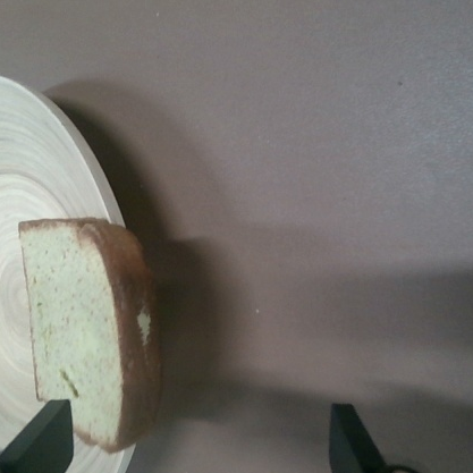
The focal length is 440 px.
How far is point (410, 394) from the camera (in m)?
0.181
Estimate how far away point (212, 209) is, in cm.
23.0
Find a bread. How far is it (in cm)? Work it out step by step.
Location: (96, 355)
Edges: (81, 218), (106, 451)
Size in pixels = √((106 - 81)² + (451 - 218)²) = 234 px
True size ≈ 10.5 cm
Depth = focal length × true size / size in pixels = 440 × 10.5 / 234 = 19.7 cm
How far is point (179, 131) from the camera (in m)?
0.238
